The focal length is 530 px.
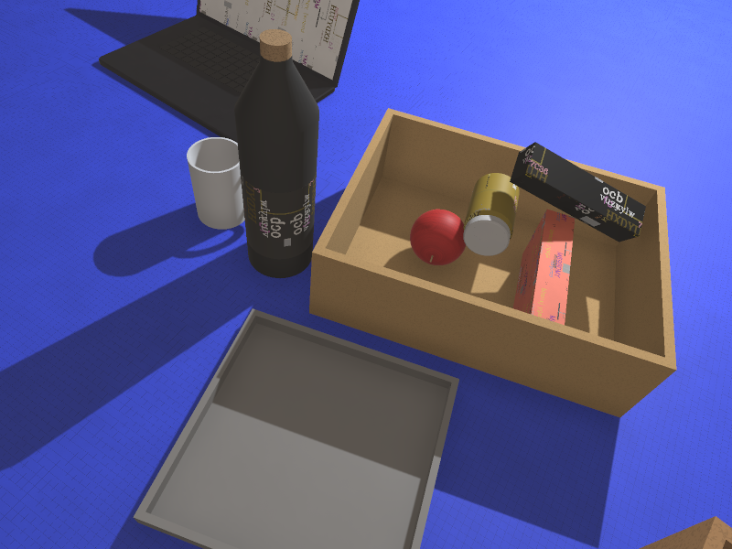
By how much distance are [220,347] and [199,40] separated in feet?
2.229

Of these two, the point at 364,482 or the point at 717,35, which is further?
the point at 717,35

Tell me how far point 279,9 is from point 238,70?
0.137 m

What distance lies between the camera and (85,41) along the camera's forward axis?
100.7 centimetres

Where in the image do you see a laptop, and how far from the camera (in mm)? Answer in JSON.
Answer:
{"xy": [228, 54], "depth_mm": 1012}

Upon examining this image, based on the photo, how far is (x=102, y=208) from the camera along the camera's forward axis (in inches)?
29.74

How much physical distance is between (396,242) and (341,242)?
0.115 metres

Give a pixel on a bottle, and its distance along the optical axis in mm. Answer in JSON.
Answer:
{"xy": [277, 160], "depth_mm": 557}

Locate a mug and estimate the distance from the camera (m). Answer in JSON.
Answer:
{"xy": [217, 186], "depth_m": 0.692}

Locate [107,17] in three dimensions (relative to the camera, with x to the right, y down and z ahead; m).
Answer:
(-0.517, -0.513, 1.067)

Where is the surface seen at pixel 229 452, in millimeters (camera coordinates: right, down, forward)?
(-144, 187, 561)

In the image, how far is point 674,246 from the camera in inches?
32.95

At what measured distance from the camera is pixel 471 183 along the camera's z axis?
2.673 ft

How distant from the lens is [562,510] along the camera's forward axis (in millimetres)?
566

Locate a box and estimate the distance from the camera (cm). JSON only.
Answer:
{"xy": [546, 269], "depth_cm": 64.6}

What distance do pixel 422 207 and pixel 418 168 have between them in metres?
0.060

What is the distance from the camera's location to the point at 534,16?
128.1 centimetres

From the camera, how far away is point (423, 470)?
0.572m

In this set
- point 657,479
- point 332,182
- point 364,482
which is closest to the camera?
point 364,482

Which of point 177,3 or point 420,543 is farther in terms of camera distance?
point 177,3

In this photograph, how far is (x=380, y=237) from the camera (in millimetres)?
776
